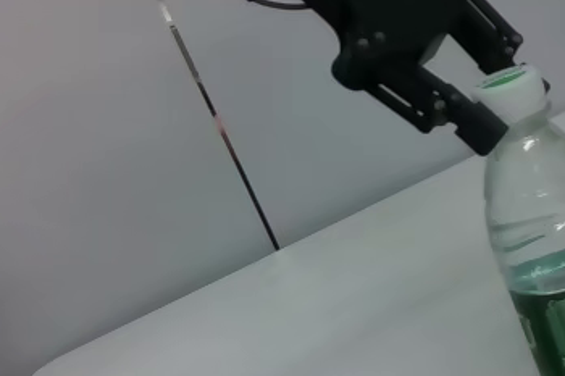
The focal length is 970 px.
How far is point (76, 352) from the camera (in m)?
0.83
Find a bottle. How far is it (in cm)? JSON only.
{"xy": [551, 215], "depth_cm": 42.7}
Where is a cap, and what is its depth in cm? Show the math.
Pixel: (512, 92)
Endpoints: (484, 104), (542, 84)
Span in pixels = √((542 - 484)² + (104 - 84)²) = 61 px
Real span ≈ 2.6 cm
Distance = focal length × real span / span in pixels = 970 × 2.6 / 61 = 41.3 cm
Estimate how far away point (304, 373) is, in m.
0.65
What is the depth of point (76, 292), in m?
0.83
